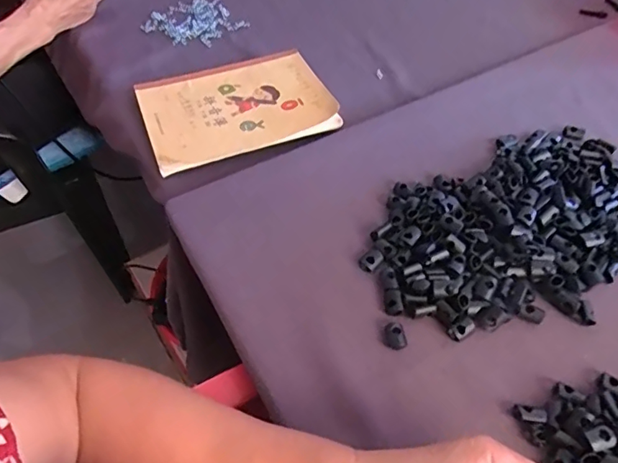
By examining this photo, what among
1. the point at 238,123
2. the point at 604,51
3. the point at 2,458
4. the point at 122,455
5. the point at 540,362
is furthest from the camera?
the point at 604,51

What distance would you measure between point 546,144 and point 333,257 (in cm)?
26.9

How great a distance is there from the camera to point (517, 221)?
44.1 cm

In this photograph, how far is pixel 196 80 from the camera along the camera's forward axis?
0.581 meters

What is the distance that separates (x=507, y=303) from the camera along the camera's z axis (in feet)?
1.356

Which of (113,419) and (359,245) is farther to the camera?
(359,245)

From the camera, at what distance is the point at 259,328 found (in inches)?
15.48

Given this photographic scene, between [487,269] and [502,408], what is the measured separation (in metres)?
0.112

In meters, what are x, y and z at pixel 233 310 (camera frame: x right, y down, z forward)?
(-0.063, 0.066, 0.402)

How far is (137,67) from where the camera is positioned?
2.004 ft

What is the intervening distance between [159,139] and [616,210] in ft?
1.510

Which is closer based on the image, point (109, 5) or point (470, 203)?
point (470, 203)

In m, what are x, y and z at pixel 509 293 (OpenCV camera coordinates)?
(0.166, 0.052, 0.414)

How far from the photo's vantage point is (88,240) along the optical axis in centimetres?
84.7

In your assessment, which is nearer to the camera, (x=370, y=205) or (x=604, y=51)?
(x=370, y=205)

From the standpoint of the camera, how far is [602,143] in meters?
0.537

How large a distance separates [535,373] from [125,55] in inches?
22.64

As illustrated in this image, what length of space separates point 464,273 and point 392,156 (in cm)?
14.3

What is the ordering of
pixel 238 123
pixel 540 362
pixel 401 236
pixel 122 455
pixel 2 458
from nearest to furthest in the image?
pixel 2 458, pixel 122 455, pixel 540 362, pixel 401 236, pixel 238 123

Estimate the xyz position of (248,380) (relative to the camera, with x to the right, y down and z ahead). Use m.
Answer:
(-0.052, 0.125, 0.404)

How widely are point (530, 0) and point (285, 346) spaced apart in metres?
0.680

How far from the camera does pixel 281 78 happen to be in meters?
0.590

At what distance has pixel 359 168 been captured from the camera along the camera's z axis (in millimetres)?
489
